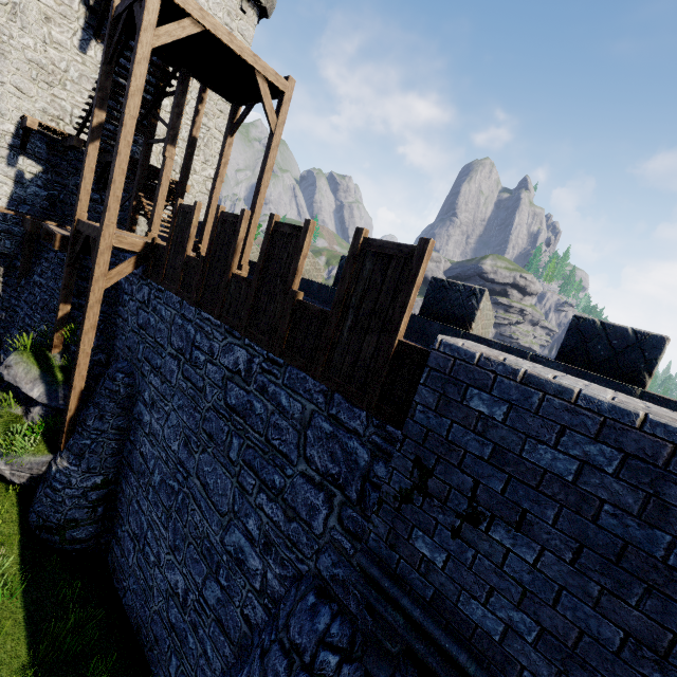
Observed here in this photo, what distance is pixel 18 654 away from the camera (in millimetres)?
6680

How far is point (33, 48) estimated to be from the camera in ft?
42.8

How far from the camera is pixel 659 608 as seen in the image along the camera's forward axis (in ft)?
7.24

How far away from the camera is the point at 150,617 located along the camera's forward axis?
25.4 ft

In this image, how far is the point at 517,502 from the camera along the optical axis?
9.12 feet

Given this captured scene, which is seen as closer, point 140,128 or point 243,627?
point 243,627

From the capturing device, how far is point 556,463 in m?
2.63

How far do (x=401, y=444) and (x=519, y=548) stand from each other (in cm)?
127

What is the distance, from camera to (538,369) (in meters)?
2.82

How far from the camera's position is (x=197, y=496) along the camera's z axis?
6855 mm

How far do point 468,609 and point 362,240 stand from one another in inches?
162

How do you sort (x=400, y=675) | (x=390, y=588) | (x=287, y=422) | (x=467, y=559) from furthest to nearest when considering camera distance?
1. (x=287, y=422)
2. (x=400, y=675)
3. (x=390, y=588)
4. (x=467, y=559)

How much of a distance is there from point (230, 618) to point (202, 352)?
4.83m

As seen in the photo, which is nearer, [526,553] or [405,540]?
[526,553]

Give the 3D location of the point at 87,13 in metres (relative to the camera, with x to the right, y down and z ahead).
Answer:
(-10.22, -13.23, 13.77)

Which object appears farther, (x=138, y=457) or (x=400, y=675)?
(x=138, y=457)

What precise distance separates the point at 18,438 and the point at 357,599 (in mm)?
10185

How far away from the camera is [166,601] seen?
7324 mm

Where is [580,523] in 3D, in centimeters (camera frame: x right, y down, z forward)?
(179, 137, 251)

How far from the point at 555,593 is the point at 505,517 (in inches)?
22.5

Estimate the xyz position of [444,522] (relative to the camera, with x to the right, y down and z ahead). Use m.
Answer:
(0.99, 1.71, 3.15)

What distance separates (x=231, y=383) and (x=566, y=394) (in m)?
5.37

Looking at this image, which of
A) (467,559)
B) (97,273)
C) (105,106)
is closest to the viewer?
(467,559)
